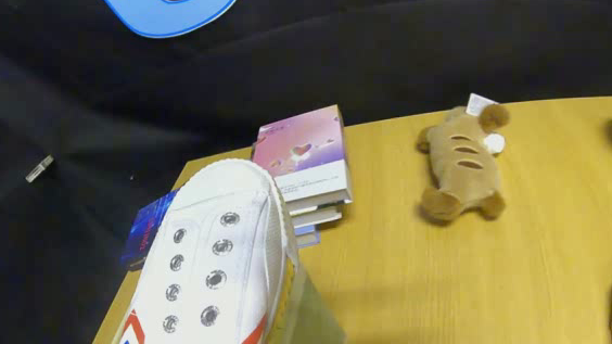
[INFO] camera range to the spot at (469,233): 45 centimeters
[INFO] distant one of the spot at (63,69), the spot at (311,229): the spot at (63,69)
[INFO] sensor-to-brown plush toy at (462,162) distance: 48 centimeters
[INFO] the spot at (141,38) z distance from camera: 71 centimeters
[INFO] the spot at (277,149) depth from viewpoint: 62 centimeters
